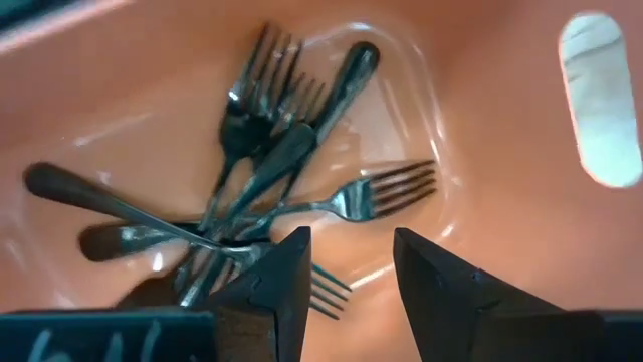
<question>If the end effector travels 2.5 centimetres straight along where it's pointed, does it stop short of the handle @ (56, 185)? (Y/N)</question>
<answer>Y</answer>
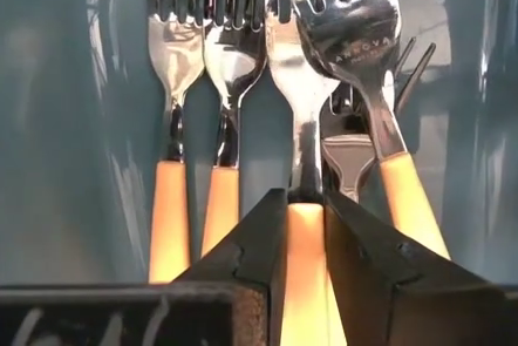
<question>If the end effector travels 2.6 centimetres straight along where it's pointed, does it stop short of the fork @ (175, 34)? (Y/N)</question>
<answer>Y</answer>
